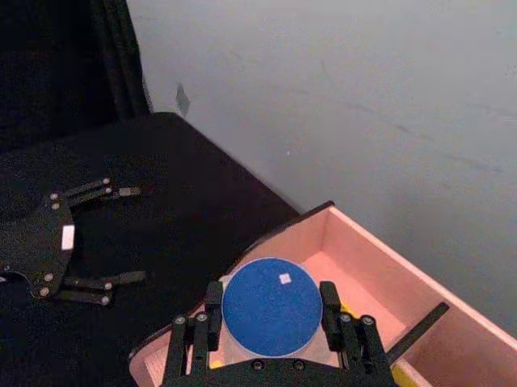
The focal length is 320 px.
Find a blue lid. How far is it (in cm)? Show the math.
Pixel: (271, 298)
Endpoints: (228, 285), (316, 329)
Apparent span = √((316 − 228)² + (329 − 285)²) = 98 px
True span ≈ 4.5 cm
Depth = focal length × true span / apparent span = 320 × 4.5 / 98 = 14.7 cm
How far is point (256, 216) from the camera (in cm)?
46.0
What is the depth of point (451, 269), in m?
0.301
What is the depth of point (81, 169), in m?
0.559
